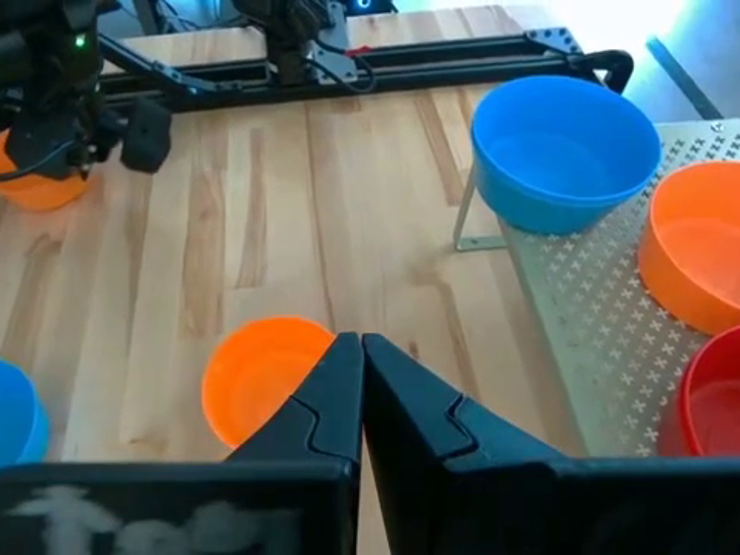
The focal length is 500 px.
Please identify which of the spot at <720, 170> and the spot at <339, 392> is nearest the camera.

spot at <339, 392>

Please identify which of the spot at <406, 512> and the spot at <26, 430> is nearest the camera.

spot at <406, 512>

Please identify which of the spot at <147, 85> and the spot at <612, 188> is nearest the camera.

spot at <612, 188>

